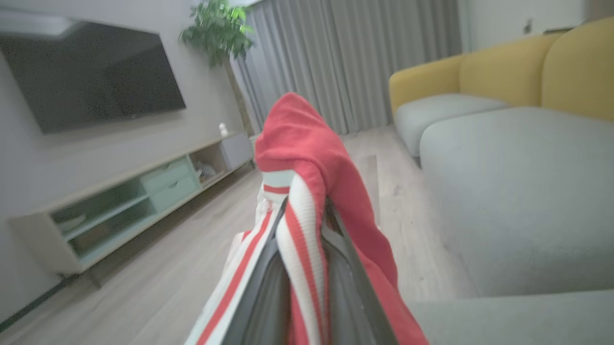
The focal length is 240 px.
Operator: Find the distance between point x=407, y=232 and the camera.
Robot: about 3.4 feet
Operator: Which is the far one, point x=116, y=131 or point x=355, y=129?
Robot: point x=355, y=129
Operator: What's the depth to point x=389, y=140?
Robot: about 8.3 feet
